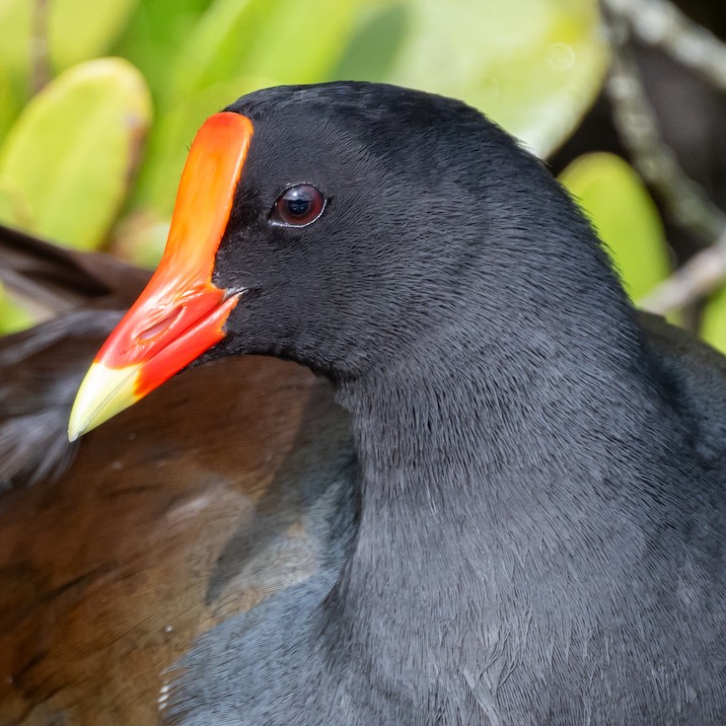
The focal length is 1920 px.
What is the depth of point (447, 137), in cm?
22.2
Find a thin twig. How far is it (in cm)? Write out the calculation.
Location: (651, 140)
Opposite edges: (606, 2), (698, 237)
Span in the image = sqrt((698 - 606)^2 + (237 - 2)^2) = 252 px
True span: about 4.9 cm
Depth = focal length * true span / span in the image = 1920 * 4.9 / 252 = 37.3 cm
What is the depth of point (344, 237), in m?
0.224
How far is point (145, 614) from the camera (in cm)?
25.7
